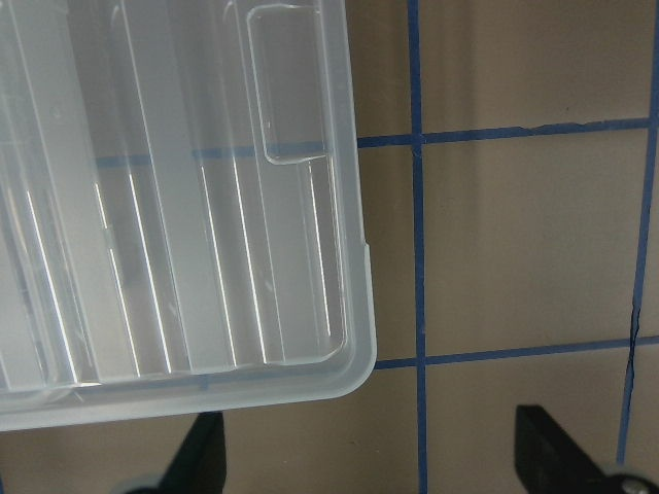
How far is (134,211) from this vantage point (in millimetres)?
471

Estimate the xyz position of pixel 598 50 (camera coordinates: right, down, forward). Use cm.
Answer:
(25.4, -18.7, 45.3)

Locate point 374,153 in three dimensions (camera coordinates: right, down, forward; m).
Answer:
(0.042, -0.091, 0.468)

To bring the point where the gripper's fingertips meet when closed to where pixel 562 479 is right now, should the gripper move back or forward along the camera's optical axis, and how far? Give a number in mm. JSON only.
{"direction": "back", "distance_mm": 45}

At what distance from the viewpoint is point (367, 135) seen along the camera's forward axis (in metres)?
0.464

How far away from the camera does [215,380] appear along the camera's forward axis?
0.347 metres

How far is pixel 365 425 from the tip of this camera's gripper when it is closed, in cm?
41.1

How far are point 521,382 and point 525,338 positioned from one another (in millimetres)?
54

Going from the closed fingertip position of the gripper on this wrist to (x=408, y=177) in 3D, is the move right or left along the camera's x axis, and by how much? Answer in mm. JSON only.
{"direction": "right", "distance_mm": 64}

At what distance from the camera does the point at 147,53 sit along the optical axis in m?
0.436

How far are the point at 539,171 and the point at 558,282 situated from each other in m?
0.123

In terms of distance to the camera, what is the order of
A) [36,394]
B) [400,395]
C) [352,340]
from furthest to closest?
[400,395] > [36,394] > [352,340]

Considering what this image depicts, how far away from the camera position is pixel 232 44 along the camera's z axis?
438 millimetres

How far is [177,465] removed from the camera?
11.4 cm

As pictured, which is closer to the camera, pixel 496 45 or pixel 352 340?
pixel 352 340

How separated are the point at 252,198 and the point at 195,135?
80mm

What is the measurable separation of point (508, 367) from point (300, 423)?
0.790 ft

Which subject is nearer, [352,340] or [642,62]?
[352,340]

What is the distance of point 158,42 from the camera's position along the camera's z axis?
434 mm

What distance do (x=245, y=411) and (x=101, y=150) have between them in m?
0.311

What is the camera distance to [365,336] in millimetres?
300

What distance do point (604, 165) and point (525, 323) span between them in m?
0.182

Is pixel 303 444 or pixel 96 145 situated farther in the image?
pixel 303 444

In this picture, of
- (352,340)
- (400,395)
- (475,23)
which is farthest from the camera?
(400,395)

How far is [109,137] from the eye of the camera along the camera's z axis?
0.451 m

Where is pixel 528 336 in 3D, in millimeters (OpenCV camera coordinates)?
(216, 98, 525)

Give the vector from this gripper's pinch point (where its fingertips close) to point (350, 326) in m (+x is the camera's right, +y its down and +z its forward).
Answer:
(0.000, -0.006, 0.148)
